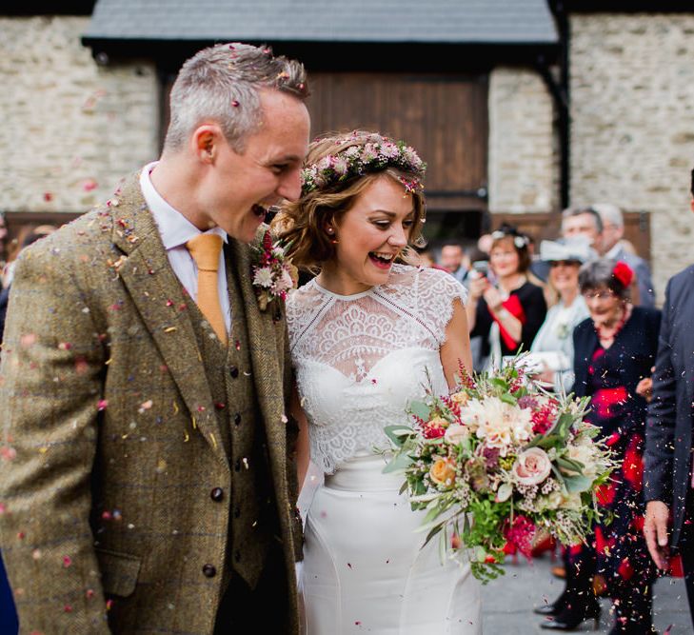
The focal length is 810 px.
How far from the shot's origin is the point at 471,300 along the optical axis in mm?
6551

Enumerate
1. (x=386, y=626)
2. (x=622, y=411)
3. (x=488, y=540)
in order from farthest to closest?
(x=622, y=411) → (x=386, y=626) → (x=488, y=540)

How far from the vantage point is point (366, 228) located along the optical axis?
297 centimetres

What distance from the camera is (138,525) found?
2.12 metres

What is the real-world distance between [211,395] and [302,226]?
3.68 feet

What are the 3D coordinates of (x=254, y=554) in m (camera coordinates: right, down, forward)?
(-0.27, 0.69, 2.37)

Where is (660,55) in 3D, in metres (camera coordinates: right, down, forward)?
(5.20, -4.34, 13.45)

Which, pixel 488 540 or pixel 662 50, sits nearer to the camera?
pixel 488 540

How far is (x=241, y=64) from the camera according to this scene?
7.23 ft

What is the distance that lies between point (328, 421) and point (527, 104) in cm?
1083

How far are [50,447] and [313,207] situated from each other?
4.82ft

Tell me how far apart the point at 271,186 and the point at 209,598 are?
44.0 inches

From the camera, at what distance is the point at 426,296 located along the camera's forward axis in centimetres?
310

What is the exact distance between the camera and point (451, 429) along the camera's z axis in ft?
7.79

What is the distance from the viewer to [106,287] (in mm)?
2062

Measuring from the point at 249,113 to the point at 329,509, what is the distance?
1.51 meters

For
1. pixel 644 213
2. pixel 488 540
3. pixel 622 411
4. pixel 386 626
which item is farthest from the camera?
pixel 644 213

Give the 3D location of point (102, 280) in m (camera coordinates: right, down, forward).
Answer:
(-0.62, -0.09, 2.06)

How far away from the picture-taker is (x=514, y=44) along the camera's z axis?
12.3 metres

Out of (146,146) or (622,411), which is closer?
(622,411)

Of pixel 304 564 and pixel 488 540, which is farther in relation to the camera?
pixel 304 564

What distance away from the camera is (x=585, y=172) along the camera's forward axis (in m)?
13.5

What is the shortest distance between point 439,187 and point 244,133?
1107 cm
